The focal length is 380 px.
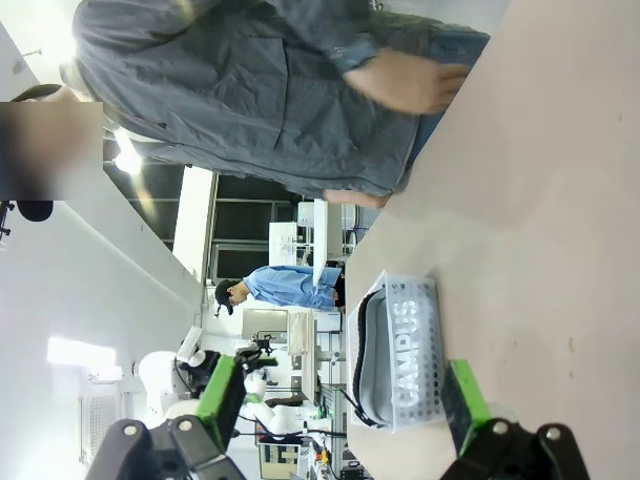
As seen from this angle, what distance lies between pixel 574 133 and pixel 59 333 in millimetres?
2827

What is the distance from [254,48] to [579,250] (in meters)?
0.486

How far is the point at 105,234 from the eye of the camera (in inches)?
111.48

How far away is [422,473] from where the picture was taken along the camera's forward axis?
0.474 metres

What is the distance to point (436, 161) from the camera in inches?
20.03

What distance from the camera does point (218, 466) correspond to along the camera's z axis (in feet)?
0.257

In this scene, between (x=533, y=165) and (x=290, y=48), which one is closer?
(x=533, y=165)

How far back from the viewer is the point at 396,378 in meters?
0.441

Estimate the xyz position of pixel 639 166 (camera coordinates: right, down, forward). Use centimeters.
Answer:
(19.5, -4.7, 16.9)

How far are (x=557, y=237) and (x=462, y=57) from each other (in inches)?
15.16

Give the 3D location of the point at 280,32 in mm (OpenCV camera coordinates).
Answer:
(-58, -303, 494)

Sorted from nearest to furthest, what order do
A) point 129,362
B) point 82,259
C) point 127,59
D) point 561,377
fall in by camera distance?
point 561,377, point 127,59, point 82,259, point 129,362

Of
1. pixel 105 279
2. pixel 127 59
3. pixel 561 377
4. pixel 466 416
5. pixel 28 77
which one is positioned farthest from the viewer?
pixel 105 279

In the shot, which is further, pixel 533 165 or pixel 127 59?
pixel 127 59

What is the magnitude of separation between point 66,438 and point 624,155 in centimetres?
303.3

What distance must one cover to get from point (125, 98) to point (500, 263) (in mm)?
575

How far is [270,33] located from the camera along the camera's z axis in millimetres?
493

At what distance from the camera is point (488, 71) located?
1.159 ft

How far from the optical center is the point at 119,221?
3.091 m

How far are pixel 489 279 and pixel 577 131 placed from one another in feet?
0.594

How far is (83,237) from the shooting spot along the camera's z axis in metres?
2.490

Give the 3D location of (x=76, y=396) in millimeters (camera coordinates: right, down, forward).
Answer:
(-1792, 1134, 2208)

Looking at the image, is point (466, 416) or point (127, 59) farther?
point (127, 59)
